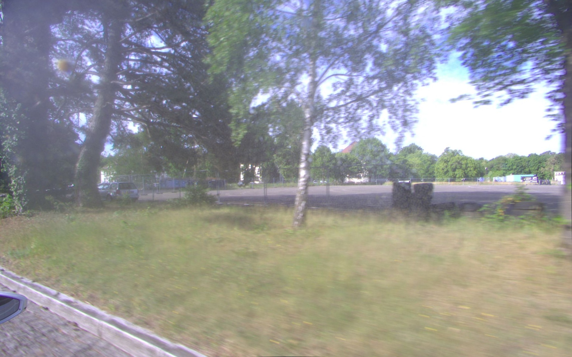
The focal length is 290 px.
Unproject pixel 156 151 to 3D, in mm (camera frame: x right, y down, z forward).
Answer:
(-8926, -2147, 20061)

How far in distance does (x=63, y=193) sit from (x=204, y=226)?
1609 cm

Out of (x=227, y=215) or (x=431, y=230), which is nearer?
(x=431, y=230)

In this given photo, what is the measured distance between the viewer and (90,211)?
11.2 m

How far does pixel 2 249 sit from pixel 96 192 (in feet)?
23.2

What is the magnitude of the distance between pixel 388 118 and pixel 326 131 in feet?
5.96

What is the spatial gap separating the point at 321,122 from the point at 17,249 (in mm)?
7242

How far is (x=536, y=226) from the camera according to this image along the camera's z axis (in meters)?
6.56

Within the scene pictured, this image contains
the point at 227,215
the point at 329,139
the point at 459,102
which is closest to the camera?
the point at 459,102

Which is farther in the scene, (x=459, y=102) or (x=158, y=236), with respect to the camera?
(x=158, y=236)

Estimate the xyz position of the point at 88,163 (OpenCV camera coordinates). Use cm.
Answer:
(-843, -85, 1244)

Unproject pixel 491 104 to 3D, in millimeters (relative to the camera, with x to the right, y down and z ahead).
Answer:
(3660, -1361, 5226)

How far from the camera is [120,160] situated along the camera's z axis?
54.1 metres

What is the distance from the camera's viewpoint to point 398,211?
827cm

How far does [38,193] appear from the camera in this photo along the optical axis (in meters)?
10.0

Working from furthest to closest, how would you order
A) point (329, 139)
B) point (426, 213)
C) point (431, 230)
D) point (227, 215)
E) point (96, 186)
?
point (96, 186)
point (227, 215)
point (329, 139)
point (426, 213)
point (431, 230)

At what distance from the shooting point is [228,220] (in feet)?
28.7

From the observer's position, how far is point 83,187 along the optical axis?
12155 millimetres

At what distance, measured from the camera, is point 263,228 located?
7538mm

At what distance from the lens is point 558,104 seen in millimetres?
4528

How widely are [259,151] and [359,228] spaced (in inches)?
258

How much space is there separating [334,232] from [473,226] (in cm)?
371
